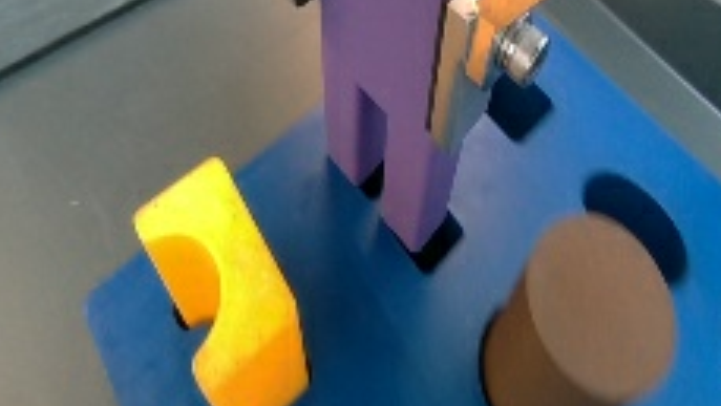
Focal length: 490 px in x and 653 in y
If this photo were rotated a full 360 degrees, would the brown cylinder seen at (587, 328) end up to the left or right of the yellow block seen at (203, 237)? Right.
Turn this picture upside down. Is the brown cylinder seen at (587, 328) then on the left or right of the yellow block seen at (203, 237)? Left.
